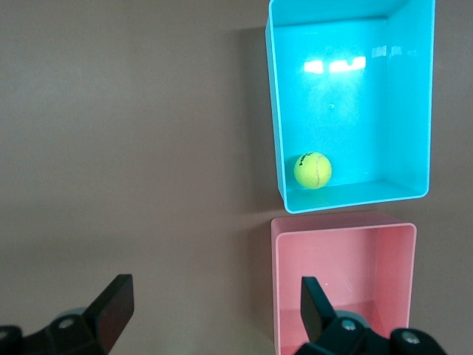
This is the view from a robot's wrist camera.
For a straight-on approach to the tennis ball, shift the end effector 14 cm right and 4 cm up.
